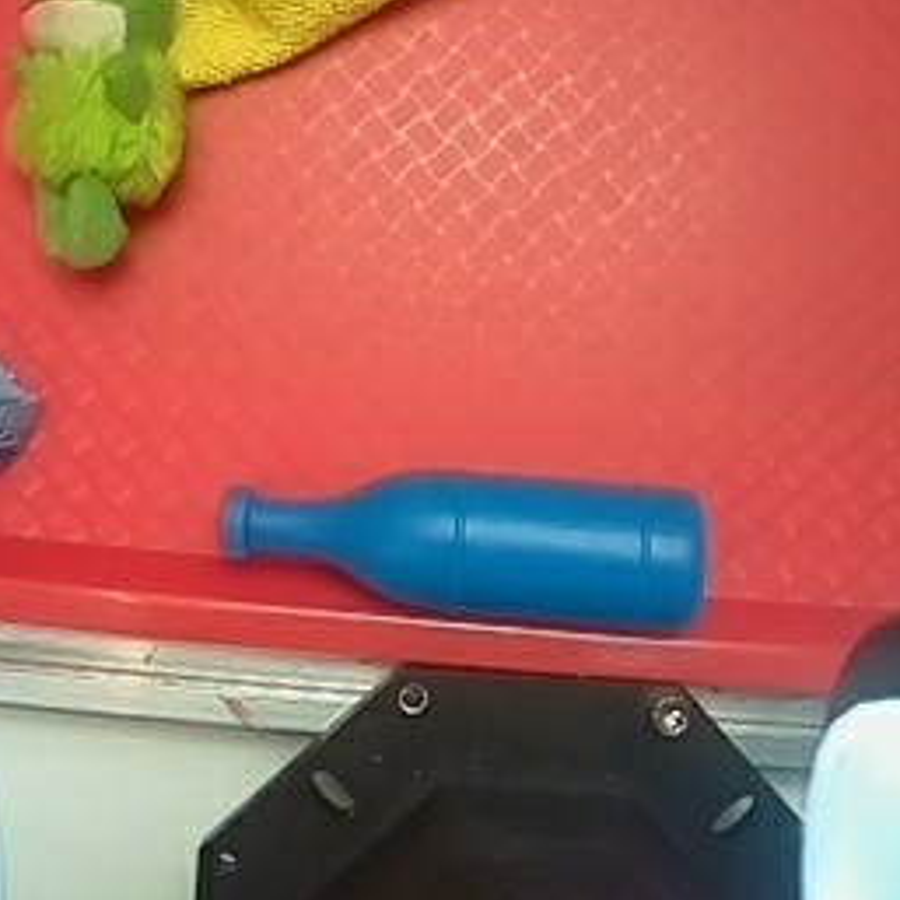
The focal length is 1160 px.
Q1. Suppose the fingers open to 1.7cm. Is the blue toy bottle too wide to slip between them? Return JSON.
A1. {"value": true}

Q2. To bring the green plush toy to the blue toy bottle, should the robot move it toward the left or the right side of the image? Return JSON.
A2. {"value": "right"}

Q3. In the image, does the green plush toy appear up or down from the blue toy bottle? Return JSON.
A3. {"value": "up"}

